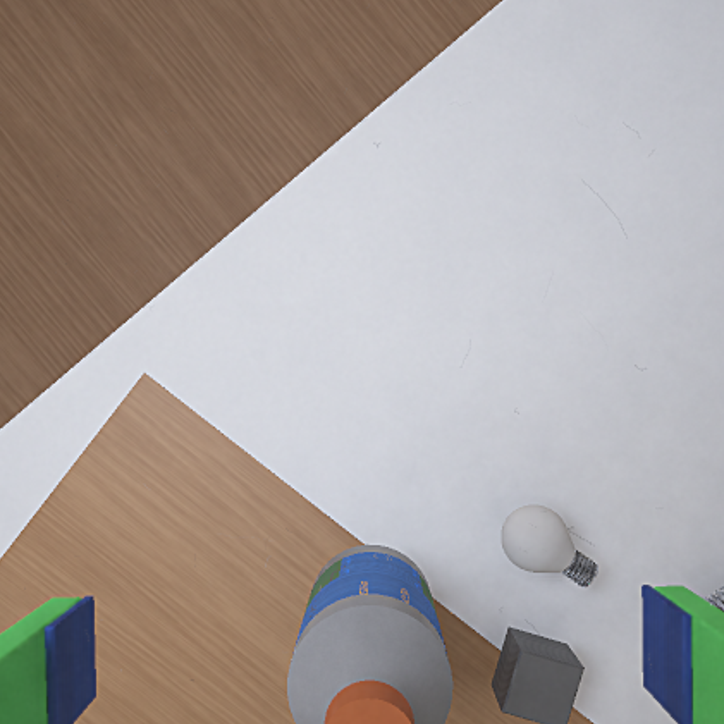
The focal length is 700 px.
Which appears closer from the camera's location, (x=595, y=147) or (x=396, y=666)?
(x=396, y=666)

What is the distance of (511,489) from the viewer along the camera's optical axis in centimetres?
34.7

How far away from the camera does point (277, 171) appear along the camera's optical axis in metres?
1.076

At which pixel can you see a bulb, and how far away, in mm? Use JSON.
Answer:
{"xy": [544, 546], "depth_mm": 315}

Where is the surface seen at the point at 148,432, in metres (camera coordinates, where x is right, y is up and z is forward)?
(-0.107, -0.036, 0.350)

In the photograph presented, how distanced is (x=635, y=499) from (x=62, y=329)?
37.45 inches

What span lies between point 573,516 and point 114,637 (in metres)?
0.240

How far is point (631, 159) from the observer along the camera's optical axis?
1.146 ft

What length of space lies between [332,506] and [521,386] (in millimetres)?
113

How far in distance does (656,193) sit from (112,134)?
939 mm

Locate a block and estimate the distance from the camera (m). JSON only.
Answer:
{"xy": [537, 678], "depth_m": 0.314}

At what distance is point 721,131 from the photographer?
349mm

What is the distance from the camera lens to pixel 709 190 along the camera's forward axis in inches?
13.71

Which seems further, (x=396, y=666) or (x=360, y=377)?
(x=360, y=377)

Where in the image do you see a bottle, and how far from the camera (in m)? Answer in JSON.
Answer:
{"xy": [370, 668], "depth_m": 0.233}

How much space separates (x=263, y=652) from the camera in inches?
13.66

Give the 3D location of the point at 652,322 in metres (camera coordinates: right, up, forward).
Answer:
(0.145, 0.020, 0.348)

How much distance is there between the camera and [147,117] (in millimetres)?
1081

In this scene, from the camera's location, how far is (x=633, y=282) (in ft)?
1.142
